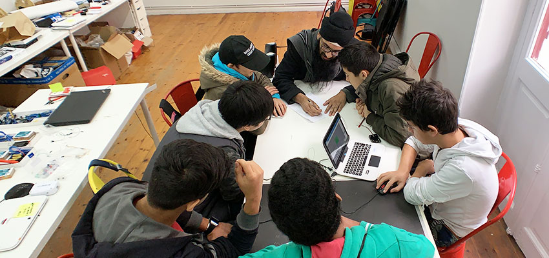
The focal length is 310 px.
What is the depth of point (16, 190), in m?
1.357
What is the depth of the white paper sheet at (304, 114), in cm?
190.2
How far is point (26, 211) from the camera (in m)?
1.272
